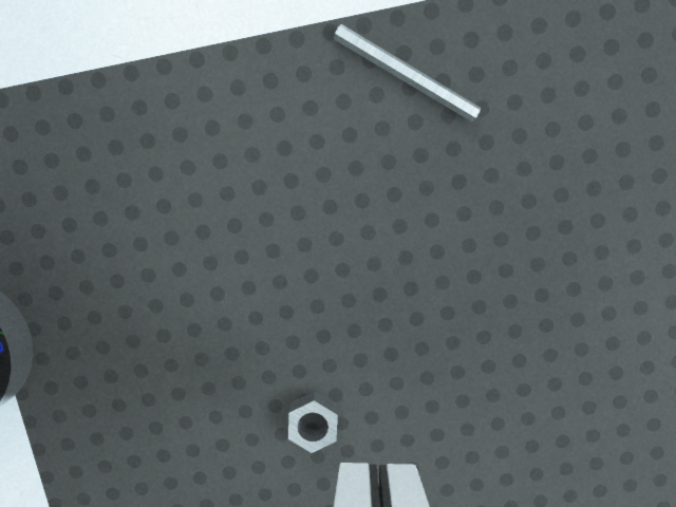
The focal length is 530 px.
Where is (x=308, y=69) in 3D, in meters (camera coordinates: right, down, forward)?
(-0.011, -0.069, 0.201)

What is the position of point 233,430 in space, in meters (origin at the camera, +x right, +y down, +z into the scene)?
(-0.043, 0.074, 0.223)

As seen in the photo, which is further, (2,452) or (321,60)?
(2,452)

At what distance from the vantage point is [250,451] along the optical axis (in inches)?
8.84

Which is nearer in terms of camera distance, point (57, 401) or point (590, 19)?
point (590, 19)

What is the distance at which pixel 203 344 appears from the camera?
0.217m

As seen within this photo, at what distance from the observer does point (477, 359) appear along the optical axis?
218 millimetres

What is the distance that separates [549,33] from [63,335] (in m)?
0.223

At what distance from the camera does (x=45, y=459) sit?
225mm

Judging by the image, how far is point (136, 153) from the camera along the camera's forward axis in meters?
0.206

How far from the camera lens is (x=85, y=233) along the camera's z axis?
21.1 centimetres

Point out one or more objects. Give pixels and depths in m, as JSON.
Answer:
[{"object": "nut", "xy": [307, 434], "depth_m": 0.218}]

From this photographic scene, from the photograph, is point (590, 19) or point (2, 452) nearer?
point (590, 19)

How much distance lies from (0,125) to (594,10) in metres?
0.228

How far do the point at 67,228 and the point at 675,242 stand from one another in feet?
0.787

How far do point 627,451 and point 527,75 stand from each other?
16.0 cm

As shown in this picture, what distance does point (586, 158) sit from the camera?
20.6cm

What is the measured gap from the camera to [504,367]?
8.61 inches
